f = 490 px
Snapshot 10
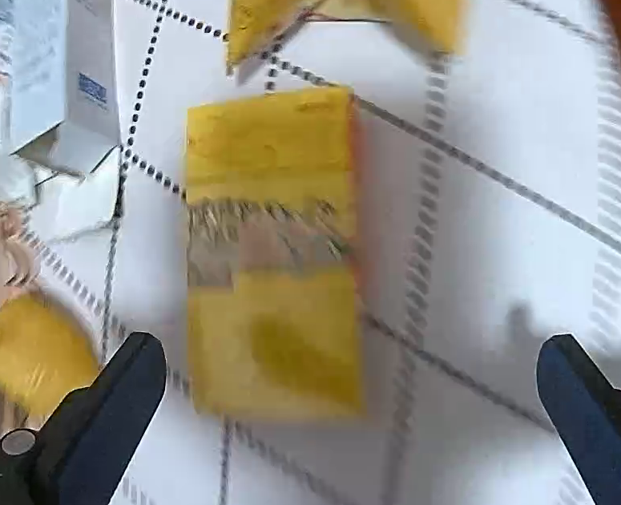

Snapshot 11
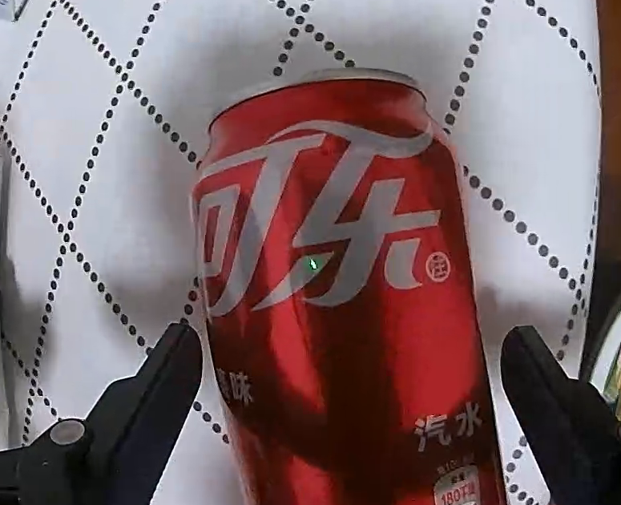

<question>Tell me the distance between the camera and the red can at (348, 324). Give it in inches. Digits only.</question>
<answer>3.4</answer>
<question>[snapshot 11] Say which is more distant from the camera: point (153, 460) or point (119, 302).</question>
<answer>point (119, 302)</answer>
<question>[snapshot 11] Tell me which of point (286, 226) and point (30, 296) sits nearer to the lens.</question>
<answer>point (286, 226)</answer>
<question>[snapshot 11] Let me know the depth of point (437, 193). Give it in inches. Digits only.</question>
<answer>3.6</answer>
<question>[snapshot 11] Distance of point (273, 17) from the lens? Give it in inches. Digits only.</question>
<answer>5.8</answer>
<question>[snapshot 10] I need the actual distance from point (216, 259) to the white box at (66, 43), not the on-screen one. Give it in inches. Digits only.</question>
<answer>3.9</answer>
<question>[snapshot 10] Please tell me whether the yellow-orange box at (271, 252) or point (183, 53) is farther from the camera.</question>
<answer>point (183, 53)</answer>
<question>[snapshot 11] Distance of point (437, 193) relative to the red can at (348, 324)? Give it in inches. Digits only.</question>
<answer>1.2</answer>
